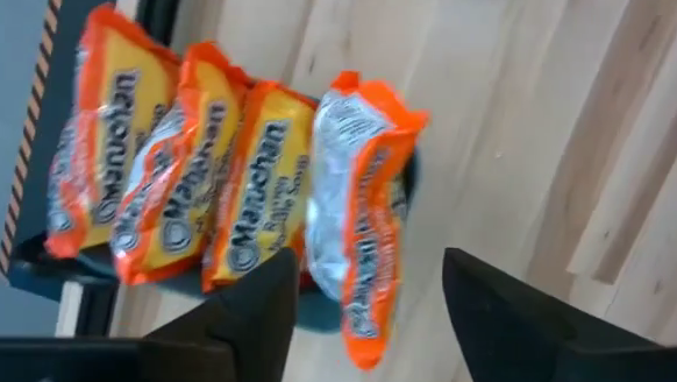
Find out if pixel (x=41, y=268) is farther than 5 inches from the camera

yep

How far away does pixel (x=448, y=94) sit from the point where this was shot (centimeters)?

28.9

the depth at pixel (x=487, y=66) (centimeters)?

28.5

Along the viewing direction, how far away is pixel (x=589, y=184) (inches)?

11.8

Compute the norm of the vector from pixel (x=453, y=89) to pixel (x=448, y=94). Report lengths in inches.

0.2

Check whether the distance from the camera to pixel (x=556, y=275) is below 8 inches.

nope

